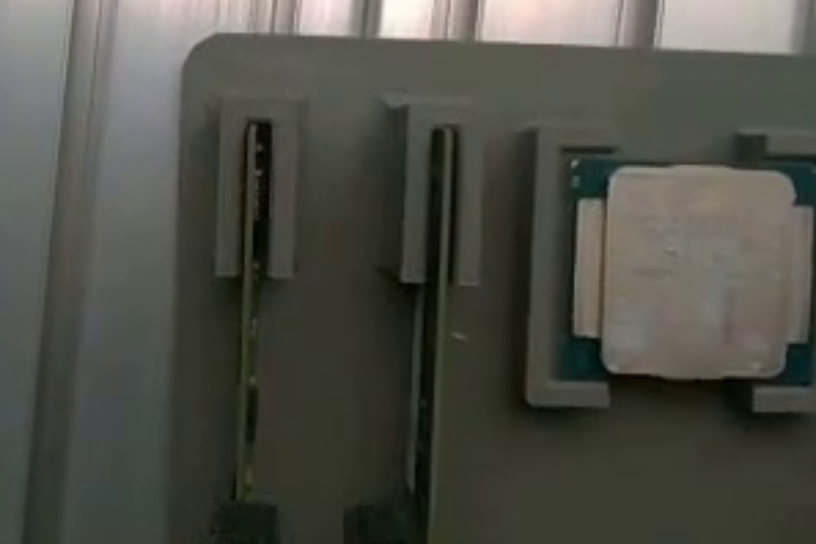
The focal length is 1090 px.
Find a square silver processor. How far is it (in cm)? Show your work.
Location: (690, 259)
Edge pixels: (575, 273), (811, 273)
Apparent size = 811 − 575 = 236 px
Actual size ≈ 4.9 cm
Distance = focal length × actual size / apparent size = 1090 × 4.9 / 236 = 22.6 cm
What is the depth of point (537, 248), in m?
0.22
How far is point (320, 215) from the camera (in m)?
0.23
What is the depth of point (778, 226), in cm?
21.8
